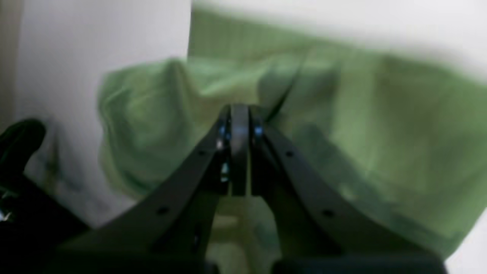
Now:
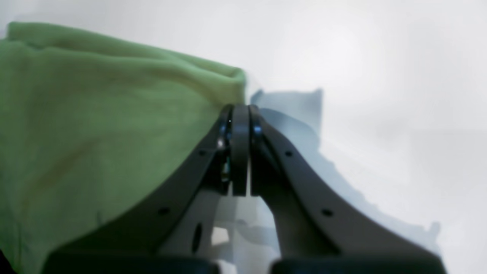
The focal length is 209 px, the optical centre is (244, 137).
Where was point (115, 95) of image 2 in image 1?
[341, 103]
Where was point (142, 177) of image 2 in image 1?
[354, 190]
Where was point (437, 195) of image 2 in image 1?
out of view
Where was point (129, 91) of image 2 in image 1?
[359, 100]
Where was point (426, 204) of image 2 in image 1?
out of view
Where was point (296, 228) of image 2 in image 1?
on the gripper
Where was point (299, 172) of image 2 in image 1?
on the gripper
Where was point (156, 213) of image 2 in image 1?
on the gripper
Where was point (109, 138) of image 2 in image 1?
[325, 147]
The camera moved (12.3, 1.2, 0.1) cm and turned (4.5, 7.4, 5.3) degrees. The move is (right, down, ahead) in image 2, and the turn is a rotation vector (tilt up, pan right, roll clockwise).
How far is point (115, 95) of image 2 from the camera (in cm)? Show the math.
Same point in image 1: (341, 103)
Lens distortion: small
Corrected for the turn = (341, 103) rotated by (-4.5, -7.4, -5.3) degrees = (307, 114)
Shift in x = 307 − 115 = 192 px
Pixels from centre = 307 − 244 = 63 px
Depth = (focal length × move right − pixels from centre × move ahead) ÷ shift = (209 × 12.3 − 63 × 0.1) ÷ 192 = (2570.7 − 6.3) ÷ 192 = 2564.4 ÷ 192 = 13.4 cm
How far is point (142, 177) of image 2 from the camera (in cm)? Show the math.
Same point in image 1: (354, 190)
Lens distortion: small
Corrected for the turn = (354, 190) rotated by (-4.5, -7.4, -5.3) degrees = (328, 195)
Shift in x = 328 − 142 = 186 px
Pixels from centre = 328 − 244 = 84 px
Depth = (focal length × move right − pixels from centre × move ahead) ÷ shift = (209 × 12.3 − 84 × 0.1) ÷ 186 = (2570.7 − 8.4) ÷ 186 = 2562.3 ÷ 186 = 13.8 cm
